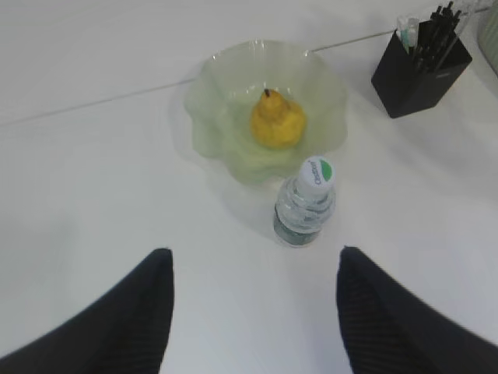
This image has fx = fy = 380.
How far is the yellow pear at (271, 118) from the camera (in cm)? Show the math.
Physical span ~ 7.3 cm
Edge pixels: (254, 108), (300, 137)
Apparent span = sqrt((300 - 254)**2 + (137 - 108)**2) = 54 px
Distance = focal length * physical span / apparent span = 380 * 7.3 / 54 = 51.4 cm
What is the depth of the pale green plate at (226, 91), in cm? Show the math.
Physical span ~ 20.7 cm
Edge pixels: (193, 124), (346, 93)
Apparent span = sqrt((346 - 193)**2 + (124 - 93)**2) = 156 px
Distance = focal length * physical span / apparent span = 380 * 20.7 / 156 = 50.4 cm
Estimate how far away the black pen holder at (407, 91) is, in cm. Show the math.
Physical span ~ 10.4 cm
Edge pixels: (387, 47), (443, 93)
Apparent span = sqrt((443 - 387)**2 + (93 - 47)**2) = 72 px
Distance = focal length * physical span / apparent span = 380 * 10.4 / 72 = 54.9 cm
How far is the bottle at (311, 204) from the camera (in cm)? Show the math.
Physical span ~ 5.8 cm
Edge pixels: (282, 184), (329, 216)
Apparent span = sqrt((329 - 282)**2 + (216 - 184)**2) = 57 px
Distance = focal length * physical span / apparent span = 380 * 5.8 / 57 = 38.7 cm
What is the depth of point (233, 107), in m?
0.56
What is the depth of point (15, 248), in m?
0.49
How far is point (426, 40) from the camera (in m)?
0.51
